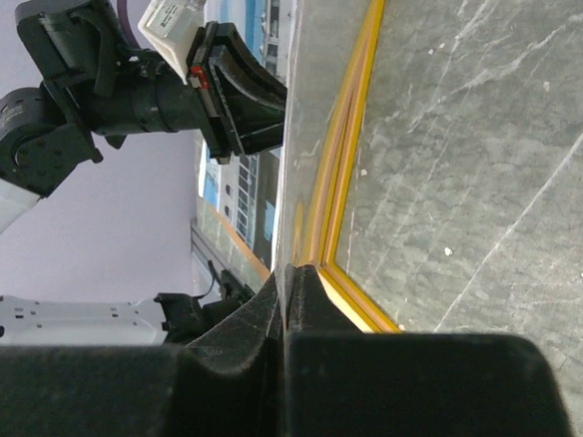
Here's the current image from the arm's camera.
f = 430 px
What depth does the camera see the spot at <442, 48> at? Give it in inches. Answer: It's about 11.6in away.
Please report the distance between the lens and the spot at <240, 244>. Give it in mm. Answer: The camera is 686mm from the spot at <240, 244>.
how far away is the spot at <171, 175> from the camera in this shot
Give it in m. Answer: Close to 0.856m.
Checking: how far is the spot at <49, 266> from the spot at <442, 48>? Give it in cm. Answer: Around 77.7cm.
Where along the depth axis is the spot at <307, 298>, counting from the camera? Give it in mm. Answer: It's roughly 106mm from the lens.
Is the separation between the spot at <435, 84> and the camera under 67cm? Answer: yes
